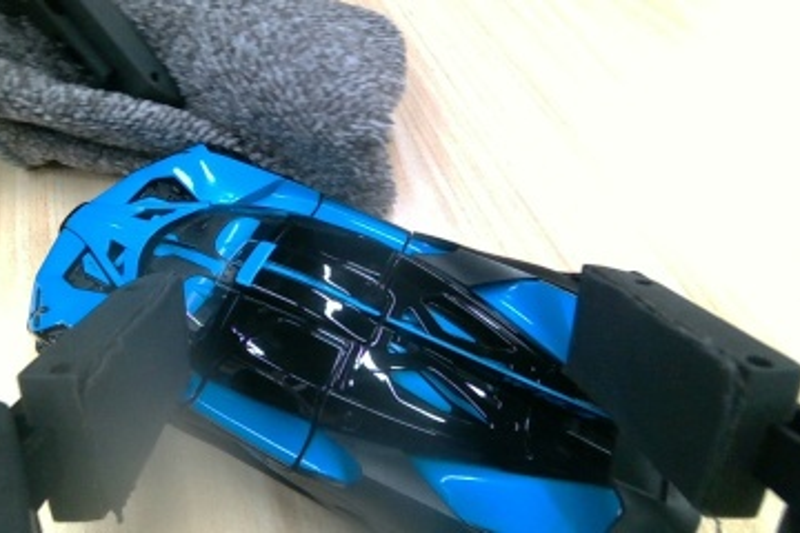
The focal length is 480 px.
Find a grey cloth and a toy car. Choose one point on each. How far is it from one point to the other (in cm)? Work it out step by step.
Grey cloth: at (287, 67), depth ≈ 12.8 cm
Toy car: at (381, 385), depth ≈ 8.4 cm
Offset in the image plane ≈ 7.6 cm
Depth offset = 12.8 - 8.4 = 4.4 cm
Straight-line distance = √(offset in the image plane² + depth offset²) = √(7.6² + 4.4²) = 8.8 cm
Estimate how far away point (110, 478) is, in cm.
6.4
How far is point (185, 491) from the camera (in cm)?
11.0
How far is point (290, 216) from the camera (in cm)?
10.5
